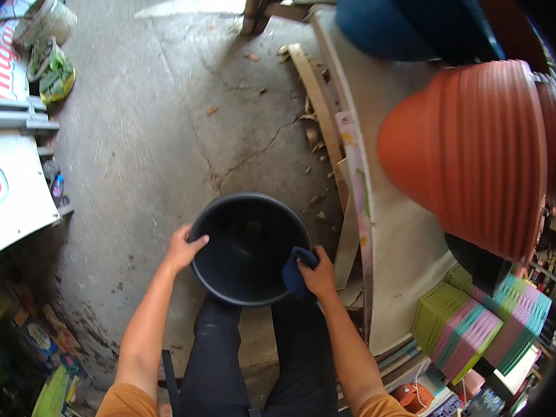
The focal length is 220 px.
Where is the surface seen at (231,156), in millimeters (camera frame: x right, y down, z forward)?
(-181, -204, 814)

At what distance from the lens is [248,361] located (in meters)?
1.129

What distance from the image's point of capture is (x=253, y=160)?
2.751 ft

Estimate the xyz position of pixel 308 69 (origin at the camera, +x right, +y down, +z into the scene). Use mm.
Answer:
(137, -568, 740)

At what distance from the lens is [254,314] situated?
1.013 m

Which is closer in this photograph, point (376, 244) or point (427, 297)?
point (376, 244)

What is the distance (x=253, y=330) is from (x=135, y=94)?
4.249 feet

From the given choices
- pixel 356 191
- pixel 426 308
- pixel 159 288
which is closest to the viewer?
pixel 159 288

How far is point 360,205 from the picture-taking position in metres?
0.497

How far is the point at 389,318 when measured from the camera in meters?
0.623

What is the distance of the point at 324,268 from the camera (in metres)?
0.463

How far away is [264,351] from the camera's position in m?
1.110

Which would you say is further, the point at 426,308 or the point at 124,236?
the point at 124,236

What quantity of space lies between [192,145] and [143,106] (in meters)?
0.286

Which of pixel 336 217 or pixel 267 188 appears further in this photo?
pixel 336 217

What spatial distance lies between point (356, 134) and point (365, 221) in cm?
21.2

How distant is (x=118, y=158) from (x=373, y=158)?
92.8 centimetres

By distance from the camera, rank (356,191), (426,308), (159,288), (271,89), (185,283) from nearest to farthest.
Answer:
(159,288), (356,191), (426,308), (271,89), (185,283)

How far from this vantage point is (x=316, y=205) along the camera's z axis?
0.960 m

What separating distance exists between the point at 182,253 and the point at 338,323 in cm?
37.5

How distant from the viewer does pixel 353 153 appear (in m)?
0.459

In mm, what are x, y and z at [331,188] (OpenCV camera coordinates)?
(245, -92, 951)

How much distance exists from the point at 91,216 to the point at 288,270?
923 millimetres
